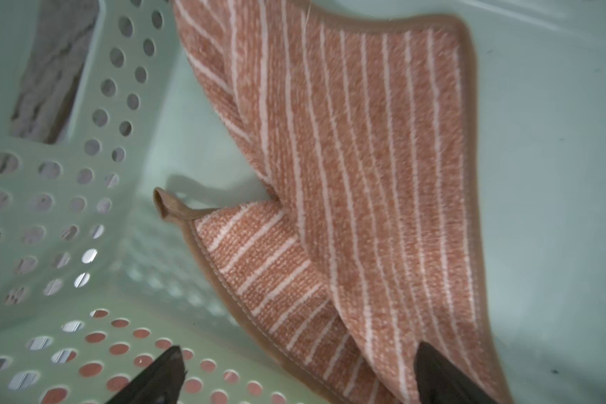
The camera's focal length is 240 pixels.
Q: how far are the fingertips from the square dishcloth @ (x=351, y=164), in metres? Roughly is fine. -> About 0.10 metres from the square dishcloth @ (x=351, y=164).
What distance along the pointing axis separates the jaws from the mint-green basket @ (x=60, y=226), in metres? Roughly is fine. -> It's 0.05 metres.
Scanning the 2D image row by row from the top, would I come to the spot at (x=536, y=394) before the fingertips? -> No.
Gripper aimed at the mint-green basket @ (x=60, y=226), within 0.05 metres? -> No.
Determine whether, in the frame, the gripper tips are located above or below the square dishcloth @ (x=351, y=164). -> The gripper tips appear below the square dishcloth @ (x=351, y=164) in the frame.
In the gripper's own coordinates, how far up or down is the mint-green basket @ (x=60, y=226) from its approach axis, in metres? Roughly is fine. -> Shift 0.03 metres up.
